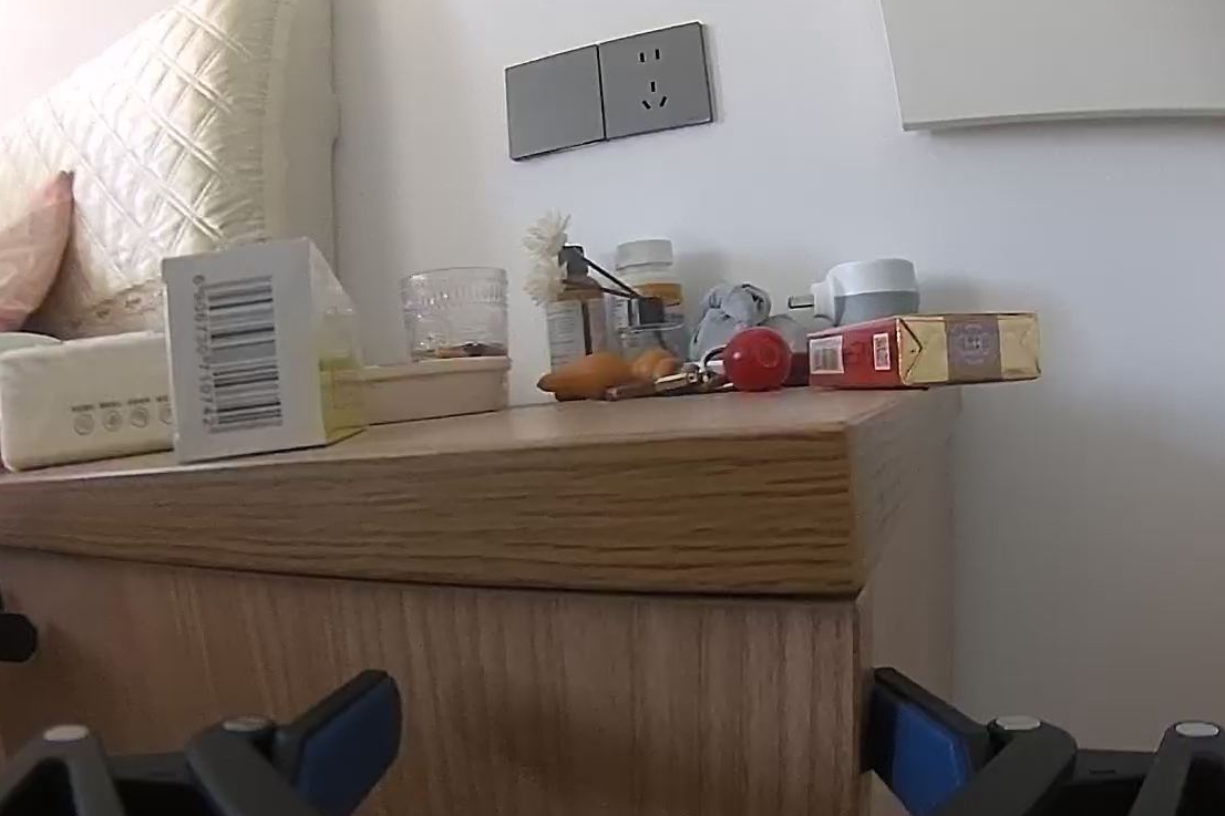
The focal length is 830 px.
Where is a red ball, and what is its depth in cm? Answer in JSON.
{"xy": [760, 361], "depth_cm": 35.0}
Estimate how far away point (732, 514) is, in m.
0.12
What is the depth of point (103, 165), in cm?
65.5
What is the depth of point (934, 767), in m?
0.10
